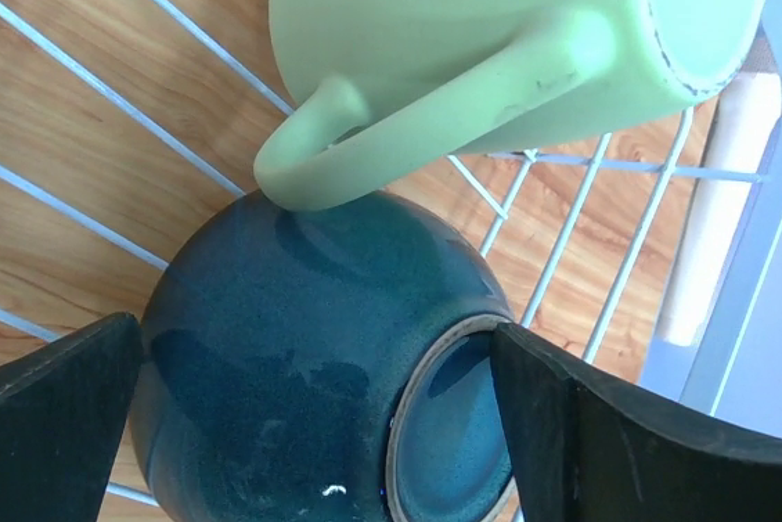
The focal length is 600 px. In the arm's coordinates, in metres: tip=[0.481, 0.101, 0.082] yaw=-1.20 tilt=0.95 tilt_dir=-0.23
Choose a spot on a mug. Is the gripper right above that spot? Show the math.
Mug: at (507, 39)
Where the gripper would land: (312, 330)
Gap right in the image ≈ 0.014 m
Gap up in the image ≈ 0.063 m
Image right, in the arm's axes = (cos(yaw), sin(yaw)) = (cos(-1.20), sin(-1.20)) = (0.362, -0.932)
Image up, in the arm's axes = (-sin(yaw), cos(yaw)) = (0.932, 0.362)
Move = gap right * image right + gap up * image up = 0.014 * (0.362, -0.932) + 0.063 * (0.932, 0.362) = (0.064, 0.010) m
Goal = tip + move = (0.481, 0.101) + (0.064, 0.010) = (0.545, 0.111) m
Length of the move = sqrt(0.064^2 + 0.010^2) = 0.065 m
Lined up (within 0.02 m)? 0.065 >= 0.02, so no
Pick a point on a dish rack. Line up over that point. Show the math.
Dish rack: at (775, 177)
Where the gripper would land: (312, 330)
Gap right in the image ≈ 0.159 m
Gap up in the image ≈ 0.036 m
Image right, in the arm's axes = (cos(yaw), sin(yaw)) = (cos(-1.20), sin(-1.20)) = (0.362, -0.932)
Image up, in the arm's axes = (-sin(yaw), cos(yaw)) = (0.932, 0.362)
Move = gap right * image right + gap up * image up = 0.159 * (0.362, -0.932) + 0.036 * (0.932, 0.362) = (0.091, -0.135) m
Goal = tip + move = (0.481, 0.101) + (0.091, -0.135) = (0.572, -0.034) m
Length of the move = sqrt(0.091^2 + (-0.135)^2) = 0.163 m
Lined up before the move (within 0.02 m)? 0.163 >= 0.02, so no
